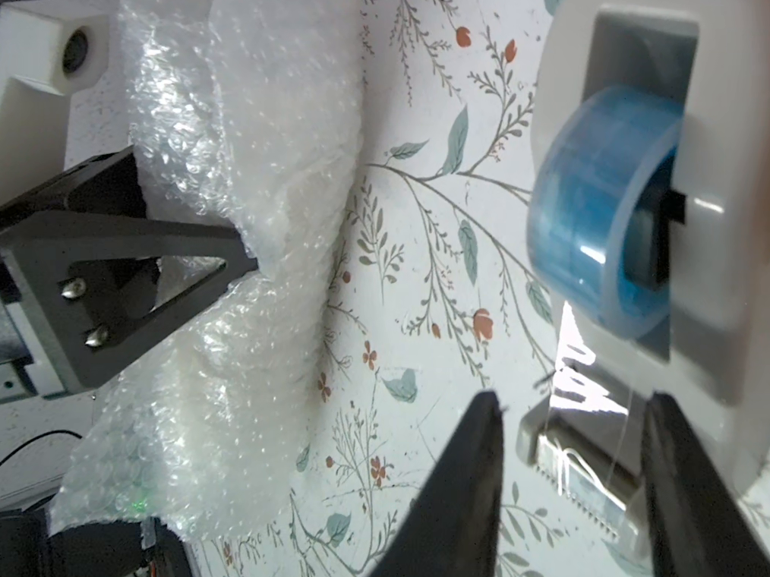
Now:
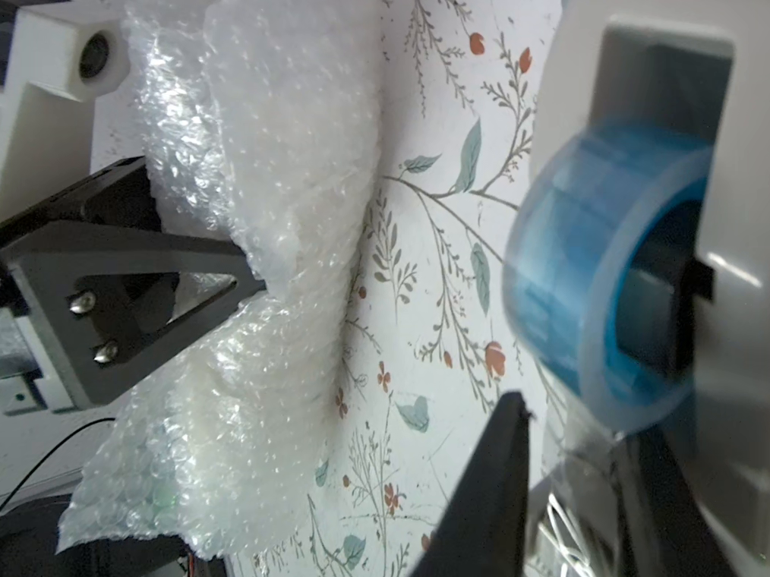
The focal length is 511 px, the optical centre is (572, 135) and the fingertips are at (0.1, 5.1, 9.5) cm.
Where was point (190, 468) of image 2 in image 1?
[179, 449]
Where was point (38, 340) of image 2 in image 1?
[29, 326]
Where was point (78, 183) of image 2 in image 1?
[55, 178]
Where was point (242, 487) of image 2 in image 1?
[230, 467]
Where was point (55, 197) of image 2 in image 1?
[35, 191]
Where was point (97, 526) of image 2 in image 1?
[86, 510]
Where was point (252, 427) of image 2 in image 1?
[239, 407]
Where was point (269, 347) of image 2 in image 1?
[256, 328]
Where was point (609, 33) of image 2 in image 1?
[600, 19]
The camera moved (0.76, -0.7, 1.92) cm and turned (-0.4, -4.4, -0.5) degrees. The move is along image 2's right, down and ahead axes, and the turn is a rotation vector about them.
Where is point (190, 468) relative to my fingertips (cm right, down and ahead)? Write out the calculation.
In image 1: (179, 449)
Lens distortion: small
With the camera's turn undone = (179, 449) rotated by (0.4, 4.4, 0.5) degrees = (237, 425)
Shift in x = 237 − 190 = 47 px
Pixels from centre = 237 − 572 = -335 px
Depth = (focal length × move right − pixels from centre × move ahead) ÷ shift = (511 × 0.76 − (-335) × 1.92) ÷ 47 = (388.36 − (-643.2)) ÷ 47 = 1031.56 ÷ 47 = 21.9 cm
Right of the camera ≈ -16.4 cm
Down from the camera ≈ 13.4 cm
Offset = (right, down, depth) − fingertips = (-16.4, 13.4, 21.9) − (0.1, 5.1, 9.5) = (-16.5, 8.3, 12.4) cm
Between the fingers? no
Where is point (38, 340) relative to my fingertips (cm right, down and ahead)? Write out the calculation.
In image 1: (29, 326)
Lens distortion: small
With the camera's turn undone = (29, 326) rotated by (0.4, 4.4, 0.5) degrees = (106, 304)
Shift in x = 106 − 38 = 68 px
Pixels from centre = 106 − 572 = -466 px
Depth = (focal length × move right − pixels from centre × move ahead) ÷ shift = (511 × 0.76 − (-466) × 1.92) ÷ 68 = (388.36 − (-894.72)) ÷ 68 = 1283.08 ÷ 68 = 18.9 cm
Right of the camera ≈ -19.8 cm
Down from the camera ≈ 7.1 cm
Offset = (right, down, depth) − fingertips = (-19.8, 7.1, 18.9) − (0.1, 5.1, 9.5) = (-19.9, 2.0, 9.4) cm
Between the fingers? no
